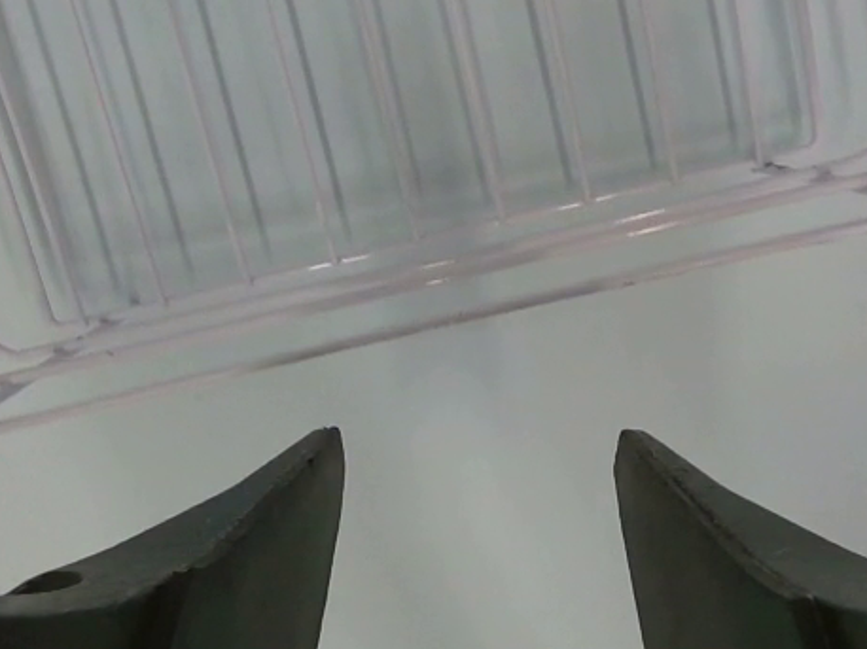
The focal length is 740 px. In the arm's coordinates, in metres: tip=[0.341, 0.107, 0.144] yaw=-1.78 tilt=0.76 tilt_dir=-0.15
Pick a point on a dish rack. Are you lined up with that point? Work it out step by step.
Dish rack: at (192, 142)
Spot straight below the gripper: (501, 367)
Gap right in the picture ≈ -0.109 m
Gap up in the picture ≈ 0.081 m
Picture right, in the arm's axes = (cos(yaw), sin(yaw)) = (cos(-1.78), sin(-1.78)) = (-0.208, -0.978)
Picture up, in the arm's axes = (-sin(yaw), cos(yaw)) = (0.978, -0.208)
Move = gap right · picture right + gap up · picture up = -0.109 · (-0.208, -0.978) + 0.081 · (0.978, -0.208) = (0.102, 0.090) m
Goal = tip + move = (0.341, 0.107) + (0.102, 0.090) = (0.443, 0.197) m
Distance to move = √(0.102² + 0.090²) = 0.136 m
Lined up (within 0.02 m)? 0.136 ≥ 0.02, so no
